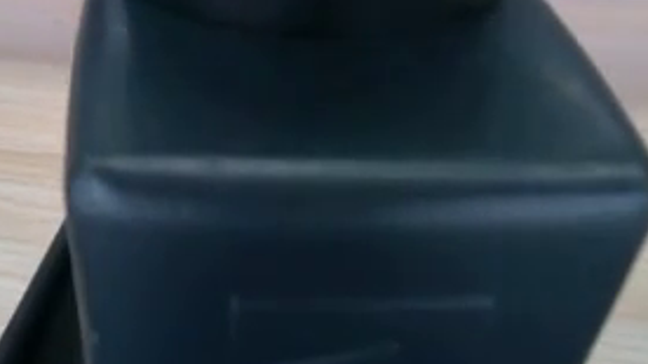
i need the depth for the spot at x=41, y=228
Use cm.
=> 29.6 cm.
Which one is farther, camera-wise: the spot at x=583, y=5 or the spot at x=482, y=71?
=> The spot at x=583, y=5.
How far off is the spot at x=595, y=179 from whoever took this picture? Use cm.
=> 5.2 cm.
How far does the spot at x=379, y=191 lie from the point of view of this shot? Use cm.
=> 4.9 cm.
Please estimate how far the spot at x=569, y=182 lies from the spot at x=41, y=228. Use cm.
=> 27.7 cm.
